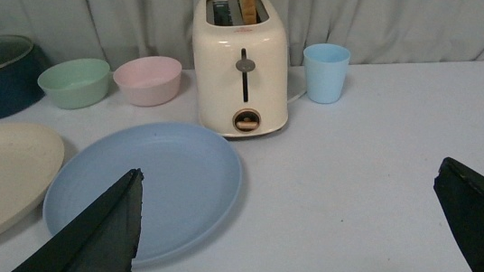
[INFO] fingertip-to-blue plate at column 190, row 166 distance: 398 mm
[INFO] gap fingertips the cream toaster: 368 mm
